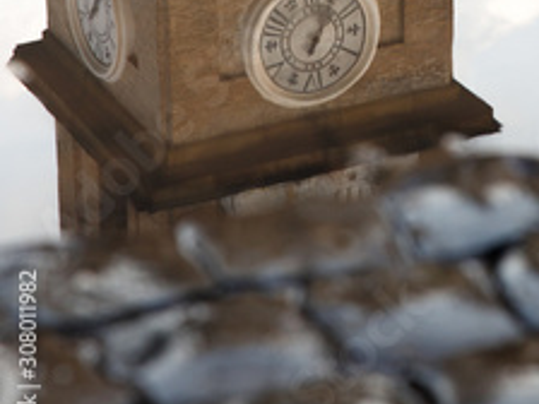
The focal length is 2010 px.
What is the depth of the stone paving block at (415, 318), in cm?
305.1
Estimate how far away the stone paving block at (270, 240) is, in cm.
325.2
